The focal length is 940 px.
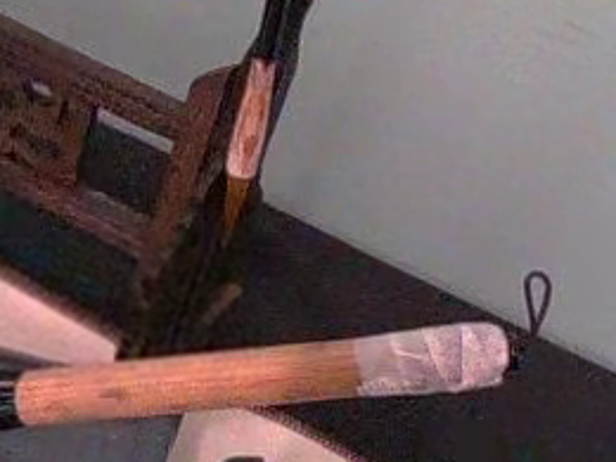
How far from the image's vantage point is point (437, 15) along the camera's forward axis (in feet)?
1.418

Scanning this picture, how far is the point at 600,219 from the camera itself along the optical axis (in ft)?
1.445

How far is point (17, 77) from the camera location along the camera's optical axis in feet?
1.080

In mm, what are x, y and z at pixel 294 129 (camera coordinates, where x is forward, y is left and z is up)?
(483, 6, 53)

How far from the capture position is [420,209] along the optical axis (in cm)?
47.4

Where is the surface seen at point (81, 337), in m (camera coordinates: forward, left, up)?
(0.365, 0.084, -0.040)

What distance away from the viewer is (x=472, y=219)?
1.525 ft

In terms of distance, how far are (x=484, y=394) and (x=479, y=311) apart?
2.63 inches

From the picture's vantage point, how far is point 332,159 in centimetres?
48.1

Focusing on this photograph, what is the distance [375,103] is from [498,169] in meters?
0.069

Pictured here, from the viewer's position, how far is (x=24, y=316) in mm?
365

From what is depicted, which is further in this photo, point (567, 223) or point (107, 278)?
point (567, 223)

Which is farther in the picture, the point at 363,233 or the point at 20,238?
the point at 363,233

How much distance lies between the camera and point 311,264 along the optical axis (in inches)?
18.09

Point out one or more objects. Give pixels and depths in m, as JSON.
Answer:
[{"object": "brush", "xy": [178, 382], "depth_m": 0.219}]

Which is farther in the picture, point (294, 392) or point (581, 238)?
point (581, 238)

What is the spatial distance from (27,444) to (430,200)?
0.261 m

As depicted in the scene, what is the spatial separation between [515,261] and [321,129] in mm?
119
